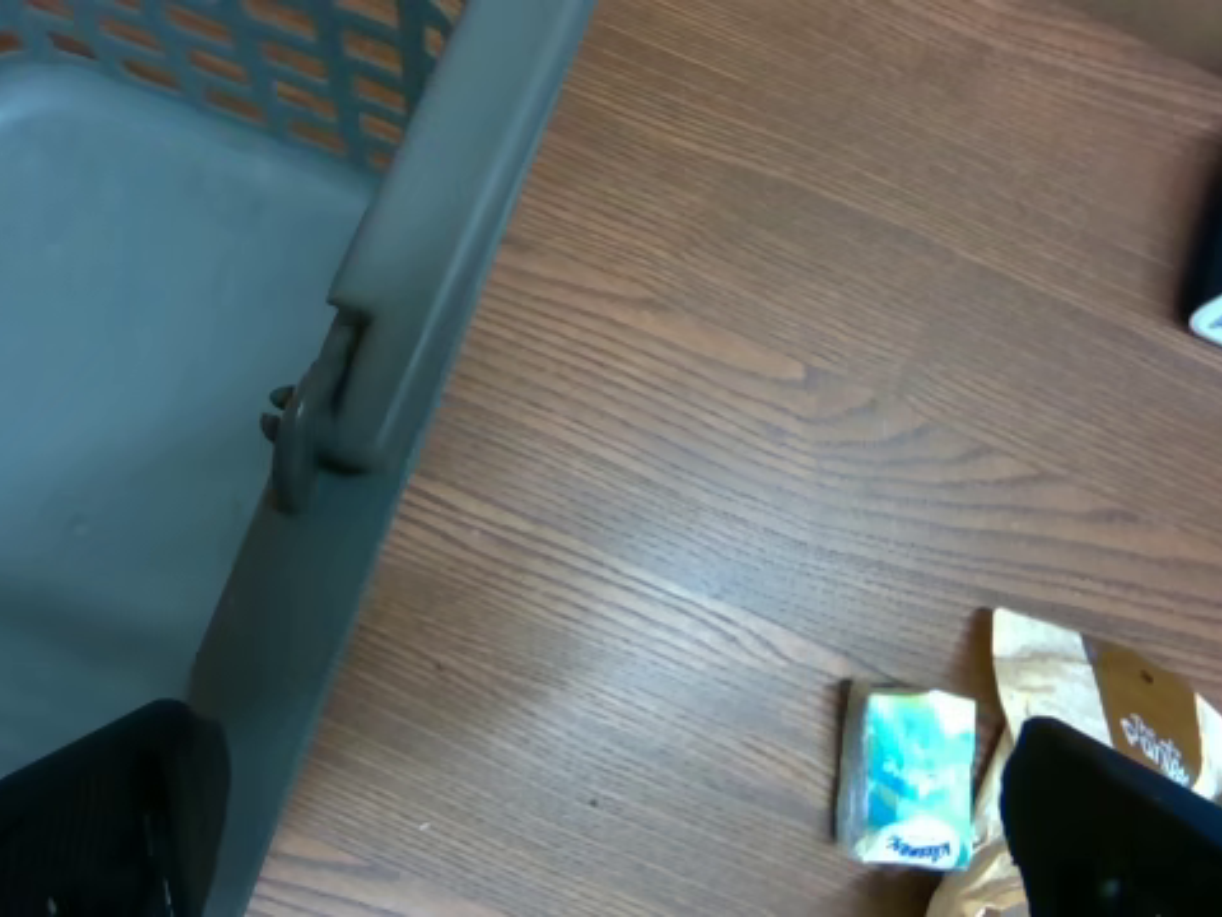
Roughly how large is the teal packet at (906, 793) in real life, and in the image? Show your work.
Physical span ~ 7.1 cm
Edges: (901, 861), (914, 694)
Span in pixels = sqrt((914 - 901)**2 + (861 - 694)**2) = 168 px
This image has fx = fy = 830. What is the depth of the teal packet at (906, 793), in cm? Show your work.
Depth = focal length * physical span / span in pixels = 830 * 7.1 / 168 = 35.1 cm
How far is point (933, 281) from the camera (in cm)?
42.0
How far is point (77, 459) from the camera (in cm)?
33.3
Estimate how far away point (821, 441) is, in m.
0.40
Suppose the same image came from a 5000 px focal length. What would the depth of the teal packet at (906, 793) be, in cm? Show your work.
Depth = focal length * physical span / span in pixels = 5000 * 7.1 / 168 = 211.3 cm
